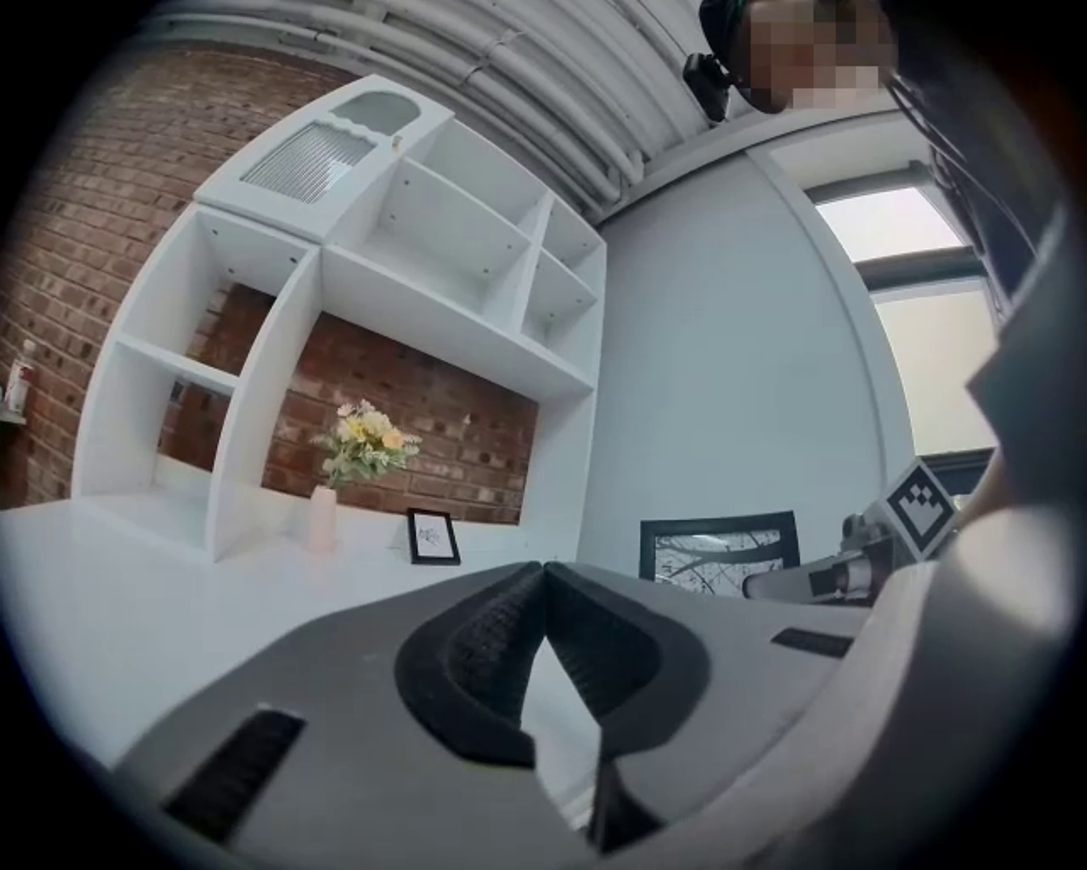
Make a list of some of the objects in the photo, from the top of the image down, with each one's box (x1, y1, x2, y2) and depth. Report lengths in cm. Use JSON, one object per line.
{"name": "yellow flower bouquet", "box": [313, 399, 421, 489], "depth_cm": 41.2}
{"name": "pink vase", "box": [307, 486, 336, 554], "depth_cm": 36.1}
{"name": "small black picture frame", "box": [406, 508, 462, 566], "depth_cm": 54.6}

